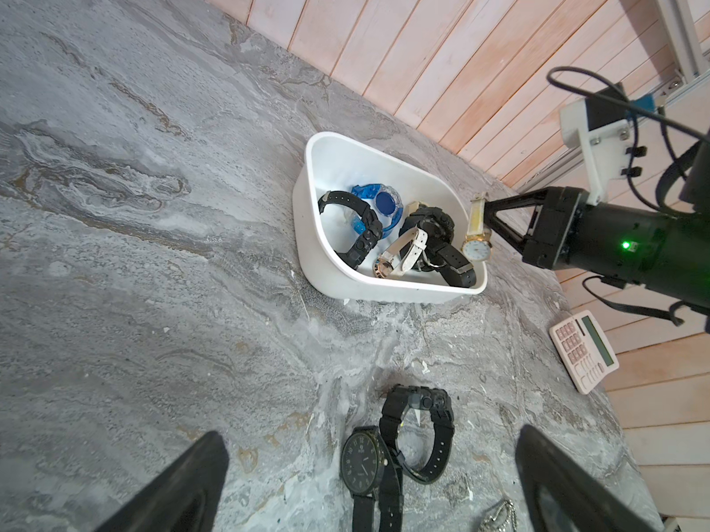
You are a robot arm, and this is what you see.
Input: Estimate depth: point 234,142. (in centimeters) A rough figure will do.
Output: 32
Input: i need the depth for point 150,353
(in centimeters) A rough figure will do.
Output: 20
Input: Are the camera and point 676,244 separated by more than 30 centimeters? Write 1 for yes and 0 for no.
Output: 0
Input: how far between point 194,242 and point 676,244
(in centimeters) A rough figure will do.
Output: 36
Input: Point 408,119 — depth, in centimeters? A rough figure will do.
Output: 60
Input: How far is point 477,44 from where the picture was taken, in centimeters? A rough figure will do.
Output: 51
